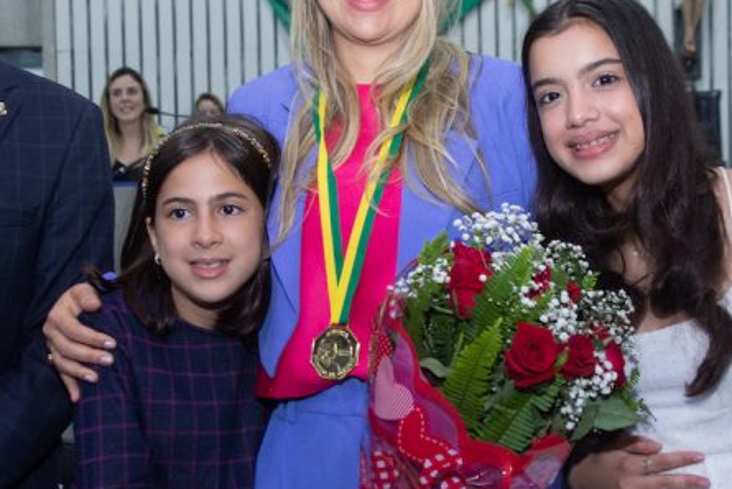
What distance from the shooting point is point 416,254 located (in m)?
1.83

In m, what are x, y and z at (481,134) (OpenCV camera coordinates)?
(0.17, -0.16, 1.96)

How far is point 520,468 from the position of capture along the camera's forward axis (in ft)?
5.24

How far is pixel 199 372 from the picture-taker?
6.29 ft

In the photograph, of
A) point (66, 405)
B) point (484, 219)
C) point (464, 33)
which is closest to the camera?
point (484, 219)

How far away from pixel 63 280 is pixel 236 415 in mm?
353

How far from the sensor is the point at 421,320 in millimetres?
1643

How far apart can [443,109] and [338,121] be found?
17cm

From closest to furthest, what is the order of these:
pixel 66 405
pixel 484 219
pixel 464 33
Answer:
pixel 484 219 → pixel 66 405 → pixel 464 33

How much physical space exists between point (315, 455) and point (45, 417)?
440 mm

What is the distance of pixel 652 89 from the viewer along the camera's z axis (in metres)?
1.92

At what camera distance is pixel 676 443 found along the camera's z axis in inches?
74.9

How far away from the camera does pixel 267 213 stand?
1.97 m

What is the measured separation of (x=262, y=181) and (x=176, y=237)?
0.15 meters

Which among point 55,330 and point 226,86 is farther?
point 226,86

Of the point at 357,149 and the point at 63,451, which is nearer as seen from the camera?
the point at 357,149

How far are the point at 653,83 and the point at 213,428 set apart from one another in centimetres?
81

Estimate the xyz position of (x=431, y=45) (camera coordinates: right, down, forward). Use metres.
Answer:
(0.10, -0.30, 2.00)

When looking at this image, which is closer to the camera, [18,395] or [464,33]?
[18,395]

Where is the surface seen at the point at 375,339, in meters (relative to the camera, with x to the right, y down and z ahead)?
(0.01, 0.12, 1.72)

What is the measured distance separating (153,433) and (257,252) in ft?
0.99

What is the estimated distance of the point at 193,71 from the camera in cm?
1024

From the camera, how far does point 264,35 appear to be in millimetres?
10191
